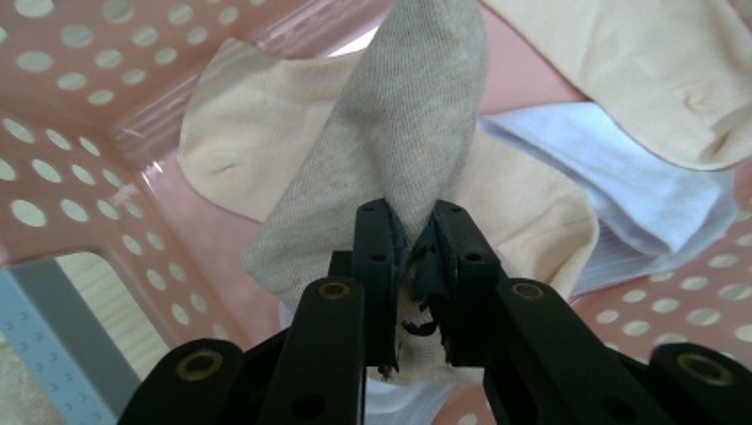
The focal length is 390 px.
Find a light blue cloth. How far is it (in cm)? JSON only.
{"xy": [664, 206], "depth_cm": 15.4}
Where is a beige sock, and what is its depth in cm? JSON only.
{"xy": [653, 55], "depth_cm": 18.3}
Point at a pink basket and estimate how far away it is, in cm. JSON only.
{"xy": [105, 61], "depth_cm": 13.6}
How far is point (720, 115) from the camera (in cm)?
18.3
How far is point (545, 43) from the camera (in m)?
0.183
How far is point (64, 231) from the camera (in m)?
0.111
